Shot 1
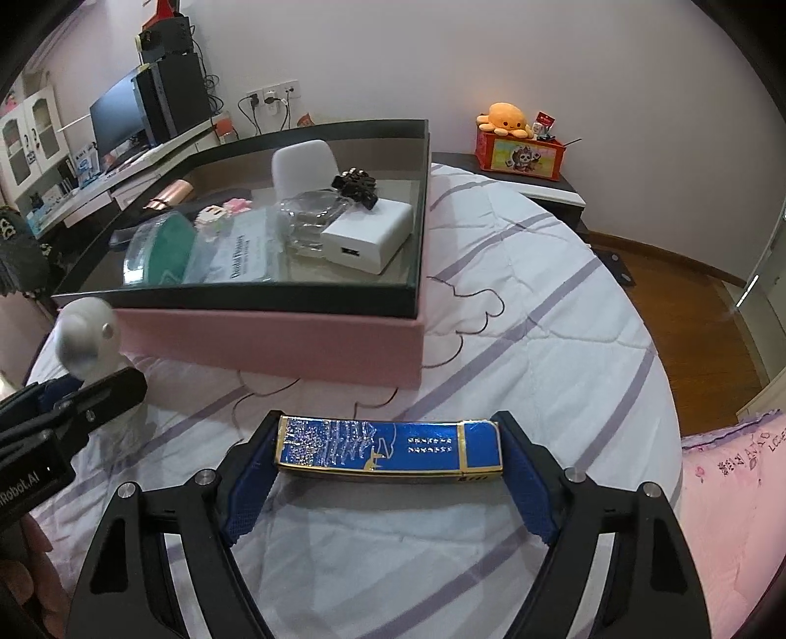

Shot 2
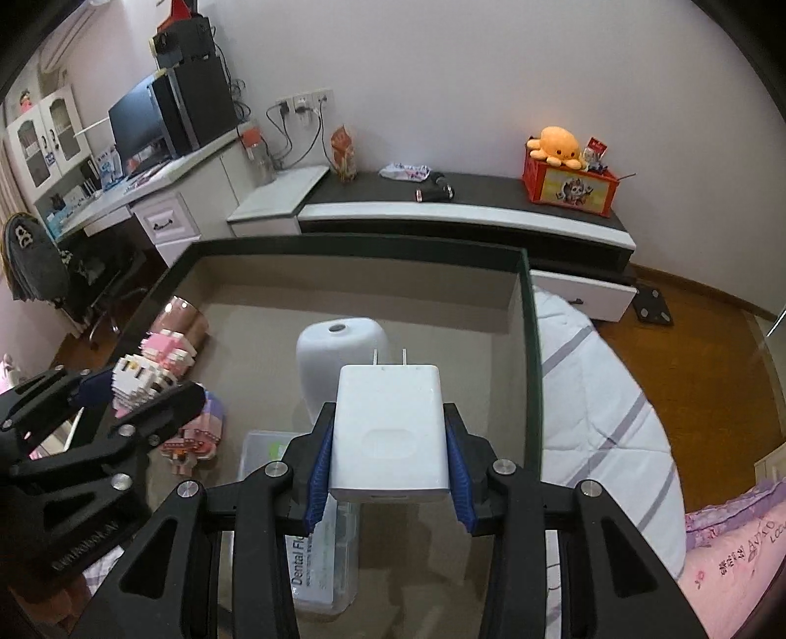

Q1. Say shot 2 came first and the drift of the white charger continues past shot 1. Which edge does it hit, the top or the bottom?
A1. the top

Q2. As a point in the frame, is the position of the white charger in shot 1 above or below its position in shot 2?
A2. above

